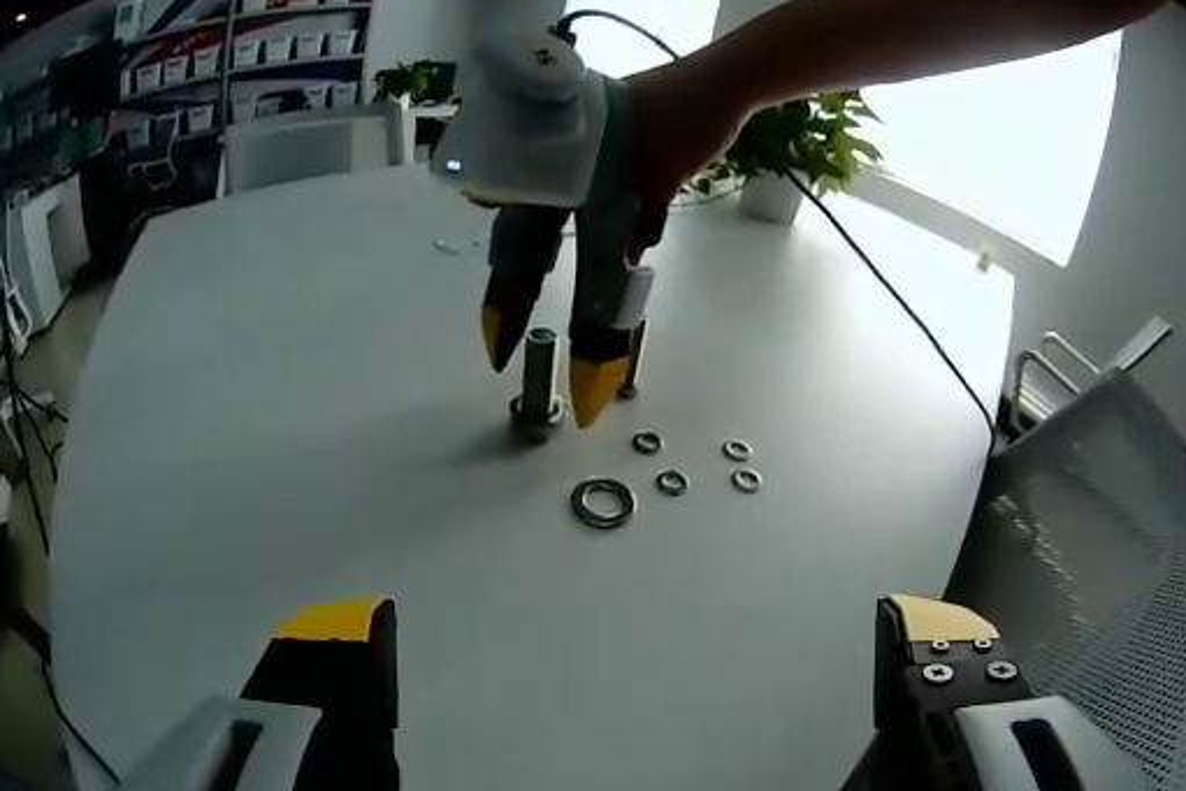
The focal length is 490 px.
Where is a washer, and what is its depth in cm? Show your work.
Pixel: (586, 488)
Edge pixels: (572, 503), (637, 503)
Size in the image = 637 - 572 = 65 px
True size ≈ 3.6 cm
Distance from the camera = focal length · true size / size in the image = 490 · 3.6 / 65 = 27.1 cm
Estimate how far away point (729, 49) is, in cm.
20.3
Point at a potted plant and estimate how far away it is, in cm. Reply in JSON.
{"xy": [808, 138], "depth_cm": 85.5}
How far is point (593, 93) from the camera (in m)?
0.175
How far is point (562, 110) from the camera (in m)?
0.165
